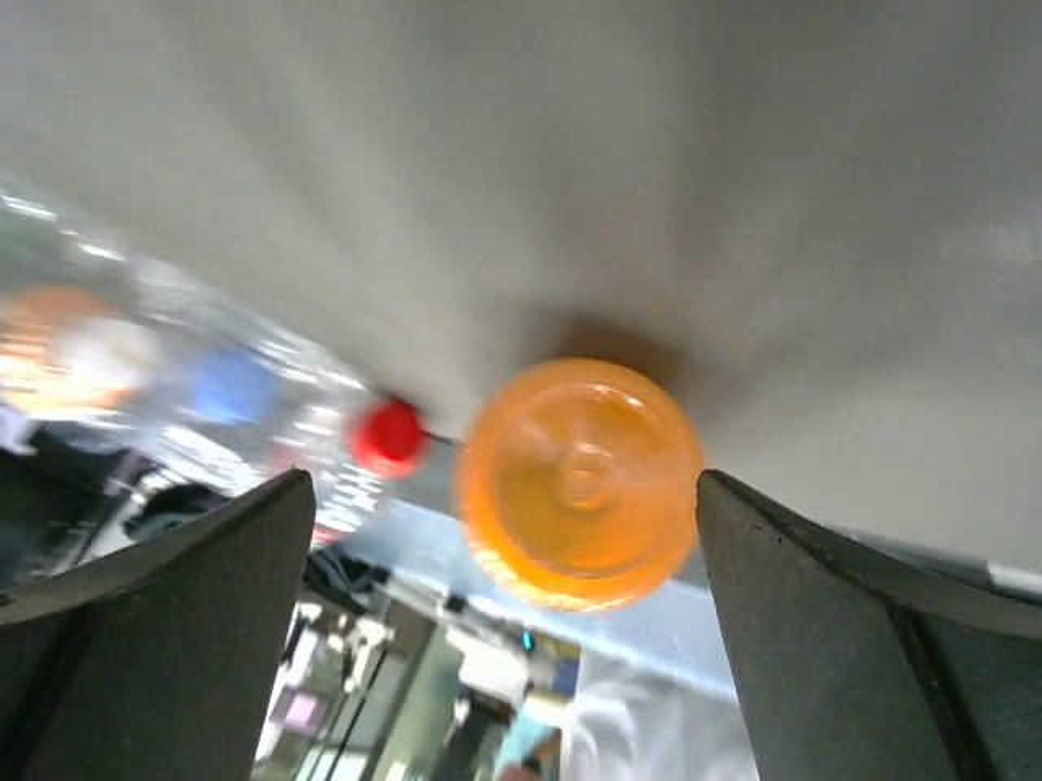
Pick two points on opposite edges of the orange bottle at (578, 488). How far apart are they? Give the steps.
Physical size ≈ 6.4 cm
Opposite edges: (568, 607), (589, 359)
Size in the image = √((589 − 568)² + (607 − 359)²) = 249 px
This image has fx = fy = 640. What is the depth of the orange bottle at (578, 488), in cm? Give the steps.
Depth = focal length × physical size ÷ size in the image = 640 × 6.4 ÷ 249 = 16.4 cm
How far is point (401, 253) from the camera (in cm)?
17.1
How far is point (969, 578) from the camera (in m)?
0.215
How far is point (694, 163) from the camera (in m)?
0.109
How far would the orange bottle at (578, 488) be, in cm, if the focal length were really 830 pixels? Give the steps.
Depth = focal length × physical size ÷ size in the image = 830 × 6.4 ÷ 249 = 21.3 cm
